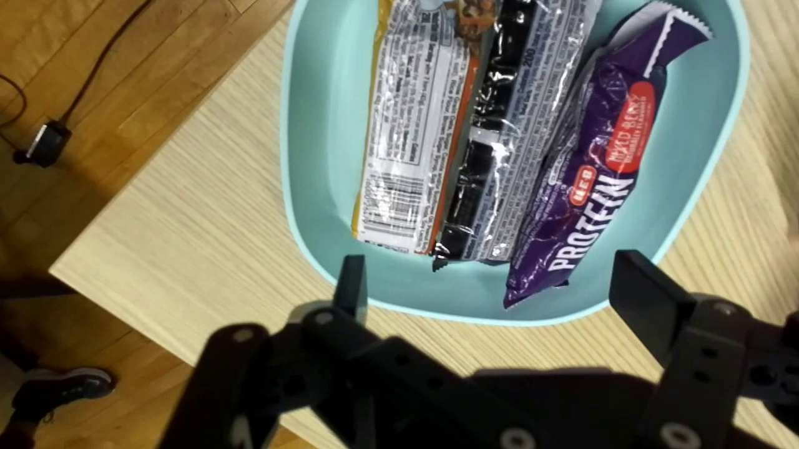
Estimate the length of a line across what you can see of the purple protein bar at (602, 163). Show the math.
Physical span ≈ 3.8 cm
Edge pixels: (554, 138), (635, 180)
Span in the image = √((635 − 554)² + (180 − 138)²) = 91 px
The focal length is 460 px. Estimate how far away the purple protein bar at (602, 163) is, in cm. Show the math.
Depth = focal length × physical span / span in the image = 460 × 3.8 / 91 = 19.2 cm
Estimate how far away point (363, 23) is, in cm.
20.0
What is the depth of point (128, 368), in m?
1.447
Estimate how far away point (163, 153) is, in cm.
23.8
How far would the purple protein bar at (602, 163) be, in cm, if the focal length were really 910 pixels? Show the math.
Depth = focal length × physical span / span in the image = 910 × 3.8 / 91 = 38.0 cm
